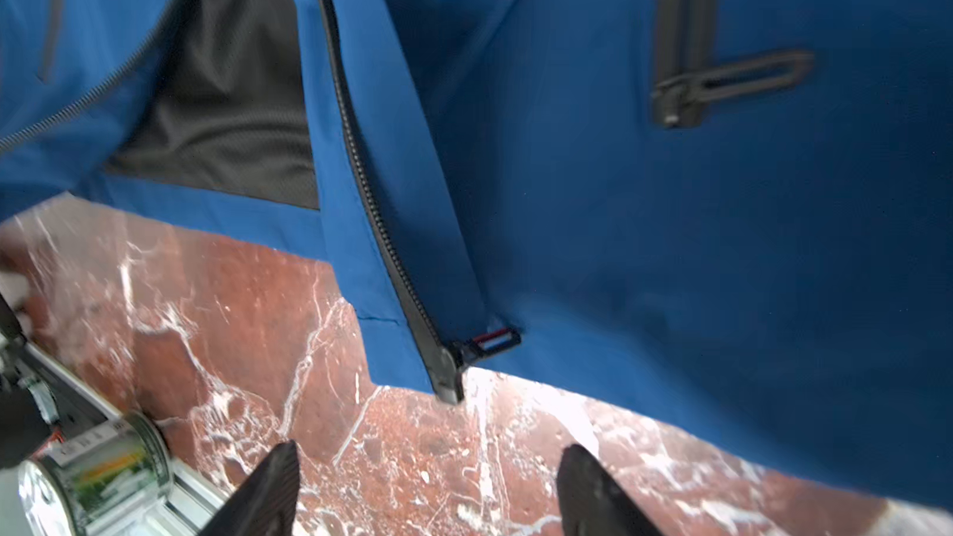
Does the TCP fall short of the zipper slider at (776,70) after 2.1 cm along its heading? Yes
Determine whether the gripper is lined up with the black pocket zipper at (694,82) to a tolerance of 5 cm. No
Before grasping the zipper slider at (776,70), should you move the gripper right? Yes
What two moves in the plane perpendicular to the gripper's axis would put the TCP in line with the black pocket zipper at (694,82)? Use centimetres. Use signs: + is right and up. [7.7, 7.3]
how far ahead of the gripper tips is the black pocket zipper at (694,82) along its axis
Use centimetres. 5.4
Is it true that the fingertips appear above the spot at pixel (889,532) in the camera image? Yes
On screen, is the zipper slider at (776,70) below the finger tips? No
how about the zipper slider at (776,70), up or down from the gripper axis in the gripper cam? up
